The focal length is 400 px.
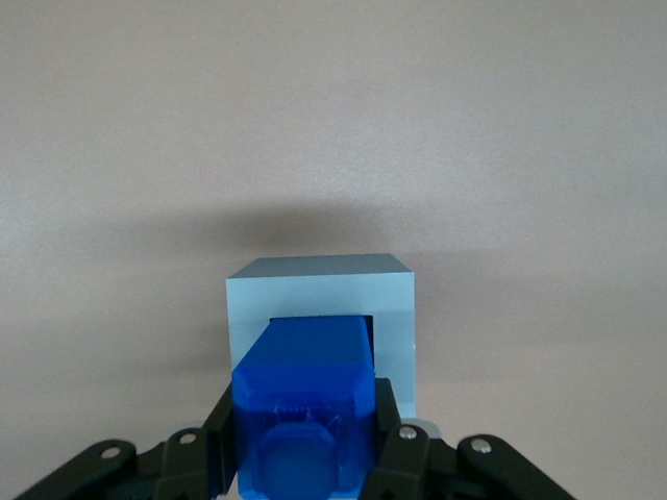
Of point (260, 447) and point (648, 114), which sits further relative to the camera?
point (648, 114)

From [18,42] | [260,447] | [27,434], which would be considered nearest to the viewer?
[260,447]

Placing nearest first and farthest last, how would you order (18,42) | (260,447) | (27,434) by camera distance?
1. (260,447)
2. (18,42)
3. (27,434)

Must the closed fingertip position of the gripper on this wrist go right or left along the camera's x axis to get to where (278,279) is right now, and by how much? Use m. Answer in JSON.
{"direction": "left", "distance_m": 0.019}

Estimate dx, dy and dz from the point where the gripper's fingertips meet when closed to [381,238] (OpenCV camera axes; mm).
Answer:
(39, -62, 117)

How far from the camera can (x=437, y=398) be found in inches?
11.20

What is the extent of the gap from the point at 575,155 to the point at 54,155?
0.348 meters

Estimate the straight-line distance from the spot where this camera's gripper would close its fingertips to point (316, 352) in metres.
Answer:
0.016

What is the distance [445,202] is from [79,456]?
0.235 m

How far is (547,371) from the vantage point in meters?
0.284

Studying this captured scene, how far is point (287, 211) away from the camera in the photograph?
26.9 centimetres

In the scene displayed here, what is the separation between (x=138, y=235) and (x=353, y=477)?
217mm

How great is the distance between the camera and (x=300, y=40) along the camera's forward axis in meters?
0.258

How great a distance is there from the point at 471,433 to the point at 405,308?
0.493ft

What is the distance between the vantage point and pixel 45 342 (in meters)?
0.276

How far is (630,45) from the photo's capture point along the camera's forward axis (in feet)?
0.860

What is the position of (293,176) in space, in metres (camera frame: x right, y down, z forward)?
(-0.030, -0.049, 0.267)

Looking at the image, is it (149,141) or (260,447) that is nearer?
(260,447)

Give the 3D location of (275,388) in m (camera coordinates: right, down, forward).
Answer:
(-0.020, 0.043, 0.127)

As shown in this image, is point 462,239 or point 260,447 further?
point 462,239

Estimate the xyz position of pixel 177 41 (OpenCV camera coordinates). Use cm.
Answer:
(-10.4, -13.5, 25.7)

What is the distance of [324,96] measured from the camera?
262 millimetres

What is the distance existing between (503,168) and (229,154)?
0.600ft

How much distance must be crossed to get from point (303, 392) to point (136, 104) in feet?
0.752

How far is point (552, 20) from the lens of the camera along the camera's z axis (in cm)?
26.0

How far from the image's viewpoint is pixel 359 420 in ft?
0.412

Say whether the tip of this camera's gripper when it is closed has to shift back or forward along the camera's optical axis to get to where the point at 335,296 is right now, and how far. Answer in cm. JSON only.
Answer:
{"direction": "forward", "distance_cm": 4.3}
